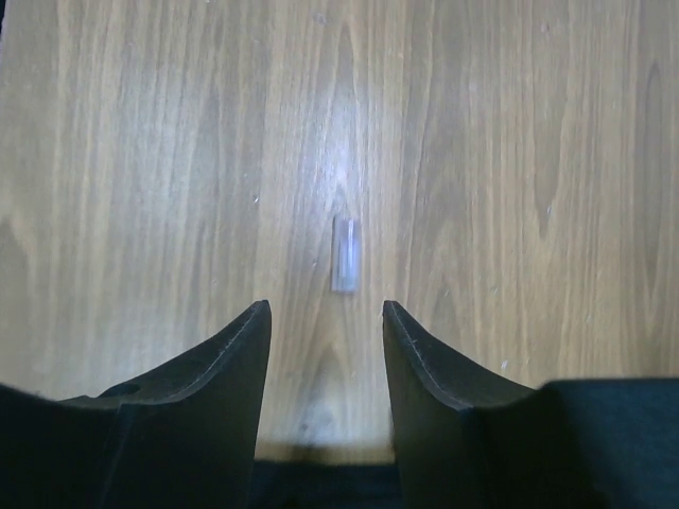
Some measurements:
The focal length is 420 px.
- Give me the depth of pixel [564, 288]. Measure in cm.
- 25.9 centimetres
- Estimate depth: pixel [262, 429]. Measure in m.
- 0.222 metres
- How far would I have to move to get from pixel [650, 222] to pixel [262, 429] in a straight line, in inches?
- 11.0 inches
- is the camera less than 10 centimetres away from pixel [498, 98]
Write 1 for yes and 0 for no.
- 0
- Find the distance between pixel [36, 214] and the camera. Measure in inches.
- 8.3 inches
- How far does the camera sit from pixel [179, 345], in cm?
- 21.9 centimetres
